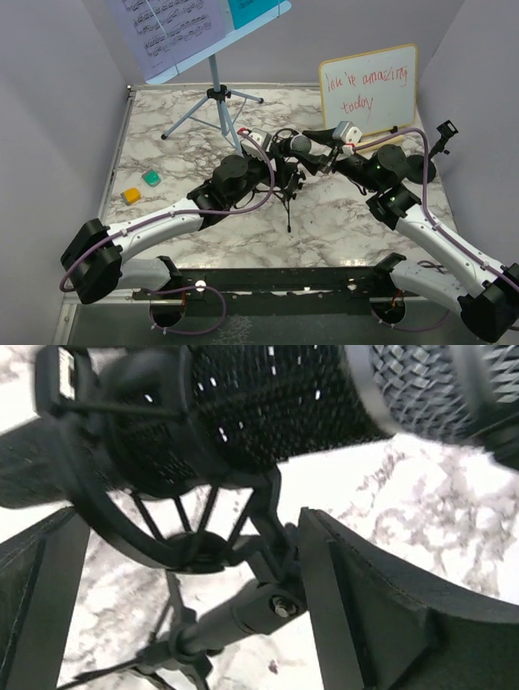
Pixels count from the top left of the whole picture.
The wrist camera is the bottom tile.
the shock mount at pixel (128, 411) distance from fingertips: 42 mm
